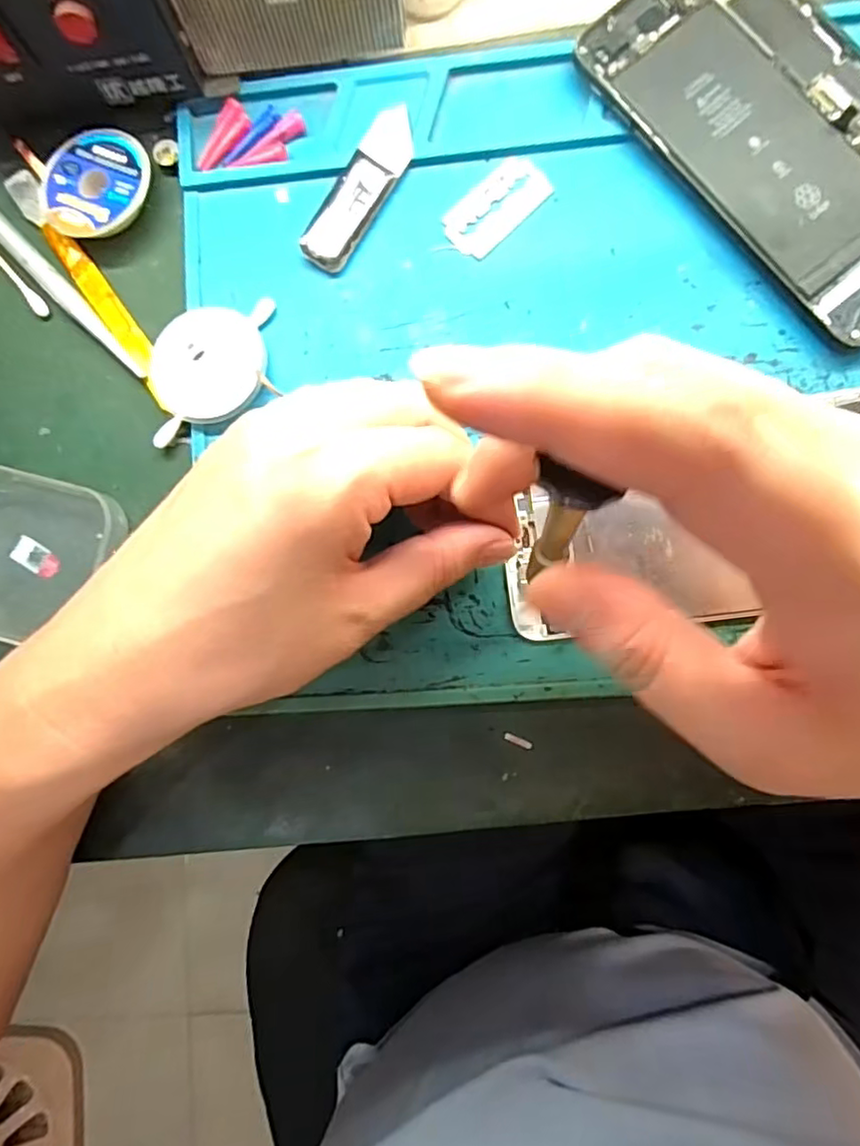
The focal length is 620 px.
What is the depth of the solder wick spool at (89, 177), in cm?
24.3
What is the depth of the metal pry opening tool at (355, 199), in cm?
23.6
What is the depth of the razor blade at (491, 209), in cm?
23.5
